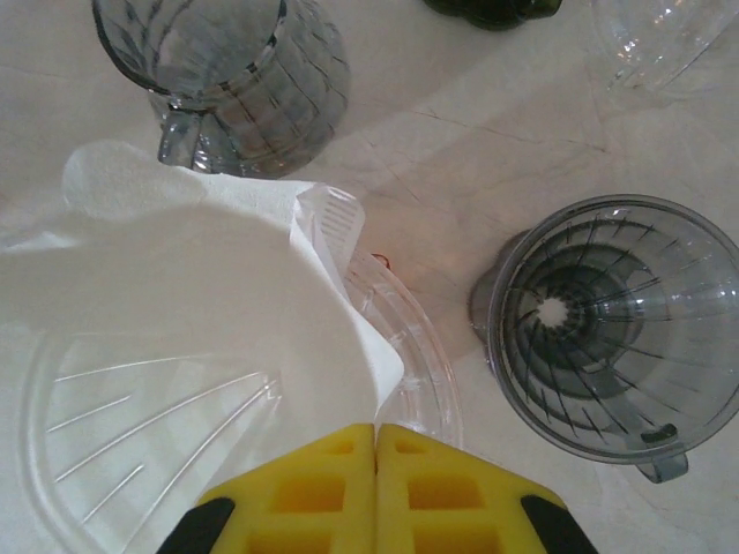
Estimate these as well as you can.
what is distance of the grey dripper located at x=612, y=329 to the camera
0.230m
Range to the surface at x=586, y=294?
0.241m
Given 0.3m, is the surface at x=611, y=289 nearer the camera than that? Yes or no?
yes
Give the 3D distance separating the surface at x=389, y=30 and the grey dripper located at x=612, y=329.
0.206m
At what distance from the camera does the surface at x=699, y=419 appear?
0.179m
